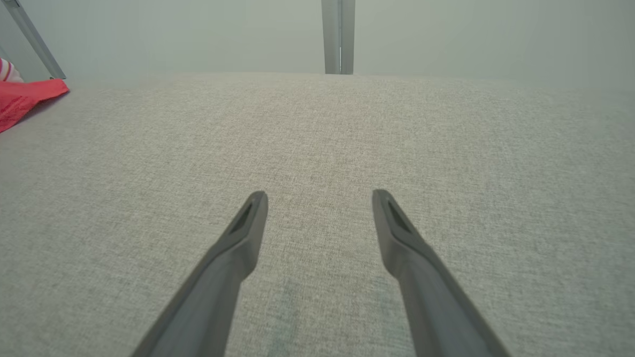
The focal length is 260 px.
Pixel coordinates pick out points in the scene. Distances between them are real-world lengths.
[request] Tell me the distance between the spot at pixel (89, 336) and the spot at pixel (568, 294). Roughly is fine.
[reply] 24 centimetres
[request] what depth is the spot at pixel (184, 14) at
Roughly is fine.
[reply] 57 centimetres
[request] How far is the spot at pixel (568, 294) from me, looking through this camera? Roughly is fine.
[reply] 13 centimetres
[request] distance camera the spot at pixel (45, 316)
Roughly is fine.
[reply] 13 centimetres
